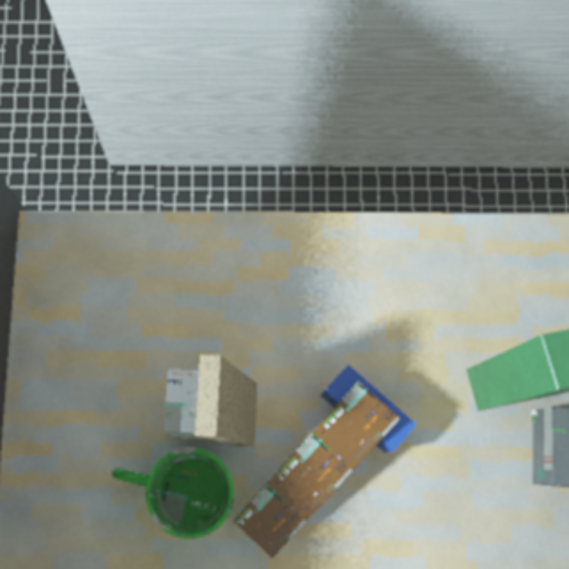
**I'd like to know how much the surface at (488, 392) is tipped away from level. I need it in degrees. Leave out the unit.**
90

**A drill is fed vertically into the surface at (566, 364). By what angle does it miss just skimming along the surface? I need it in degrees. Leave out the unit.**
90

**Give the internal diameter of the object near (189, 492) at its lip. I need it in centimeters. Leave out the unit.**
7.2

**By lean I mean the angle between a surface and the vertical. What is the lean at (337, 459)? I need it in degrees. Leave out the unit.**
73

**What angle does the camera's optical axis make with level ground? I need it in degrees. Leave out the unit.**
75

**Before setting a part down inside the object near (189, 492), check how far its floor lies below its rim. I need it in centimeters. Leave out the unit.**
6.2

